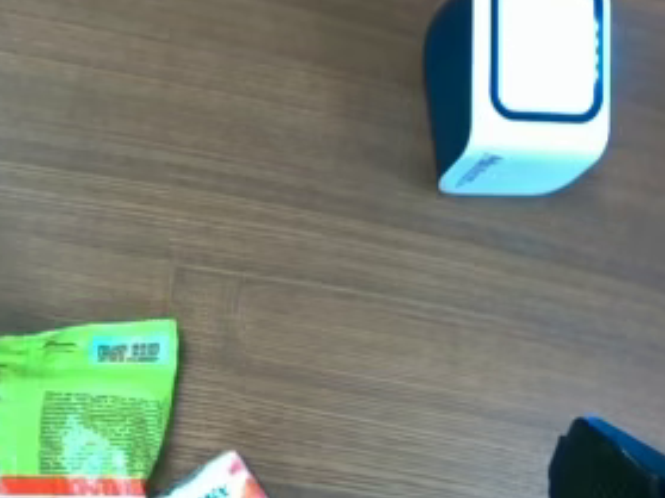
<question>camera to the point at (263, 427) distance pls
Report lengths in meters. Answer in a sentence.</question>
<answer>In camera coordinates, the point at (263, 427) has a depth of 0.42 meters.</answer>
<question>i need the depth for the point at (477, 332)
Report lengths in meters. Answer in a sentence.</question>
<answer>The point at (477, 332) sits 0.48 meters from the camera.</answer>
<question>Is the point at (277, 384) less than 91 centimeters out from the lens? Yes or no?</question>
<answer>yes</answer>
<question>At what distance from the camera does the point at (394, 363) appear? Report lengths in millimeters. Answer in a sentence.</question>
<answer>Along the camera's viewing axis, the point at (394, 363) is 456 millimeters out.</answer>
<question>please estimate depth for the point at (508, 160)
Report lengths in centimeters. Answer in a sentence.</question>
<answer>From where the picture was taken, the point at (508, 160) is about 47 centimeters away.</answer>
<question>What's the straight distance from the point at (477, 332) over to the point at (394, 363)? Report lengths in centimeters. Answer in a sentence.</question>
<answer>In the real scene, the point at (477, 332) and the point at (394, 363) are separated by 6 centimeters, point to point.</answer>
